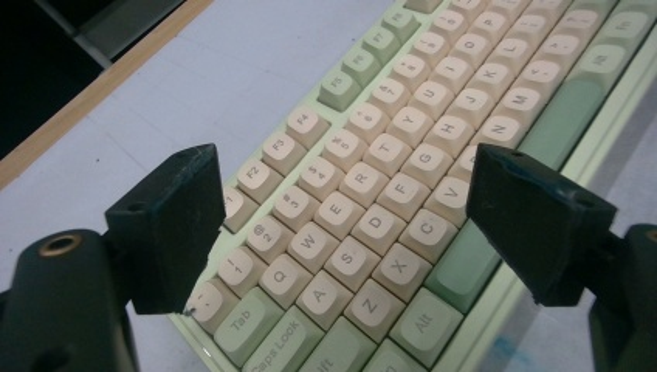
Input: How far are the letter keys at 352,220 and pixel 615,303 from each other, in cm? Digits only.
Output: 9.7
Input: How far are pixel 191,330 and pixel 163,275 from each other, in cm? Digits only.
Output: 9.0
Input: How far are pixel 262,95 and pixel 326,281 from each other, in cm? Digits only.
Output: 17.1
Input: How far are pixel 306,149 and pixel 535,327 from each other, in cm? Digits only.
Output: 12.8
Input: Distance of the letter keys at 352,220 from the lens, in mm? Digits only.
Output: 149
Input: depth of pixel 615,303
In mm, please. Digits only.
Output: 62
